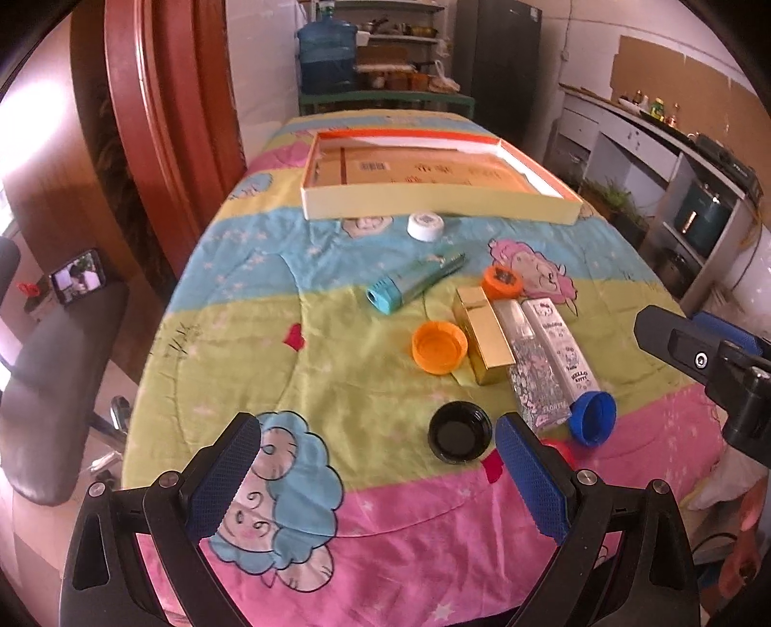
[request] How far should the jaws open to grab the orange cap near (440,345)? Use a full sentence.
[reply] The span of the orange cap near (440,345) from edge to edge is 3.1 centimeters.
[request] The orange cap near (440,345) is how far from the camera? Use a full sentence.
[reply] The z-distance from the camera to the orange cap near (440,345) is 16.7 centimeters.
[request] which is deeper the white cap near (427,227) or the gold lighter
Use a full sentence.
[reply] Looking at the white cap near (427,227) and the gold lighter, the one further back is the white cap.
